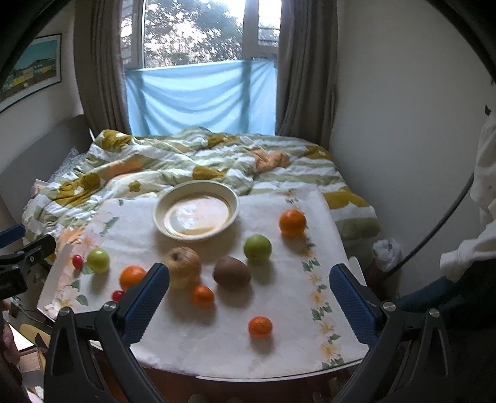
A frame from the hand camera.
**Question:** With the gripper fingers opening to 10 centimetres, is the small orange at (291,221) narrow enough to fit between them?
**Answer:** Yes

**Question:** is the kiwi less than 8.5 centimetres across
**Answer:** Yes

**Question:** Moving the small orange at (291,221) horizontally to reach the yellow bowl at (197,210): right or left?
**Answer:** Left

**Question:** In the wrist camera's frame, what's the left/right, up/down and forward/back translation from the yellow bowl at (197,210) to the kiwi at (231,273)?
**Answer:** 9.5 centimetres to the right, 10.2 centimetres down and 15.0 centimetres back

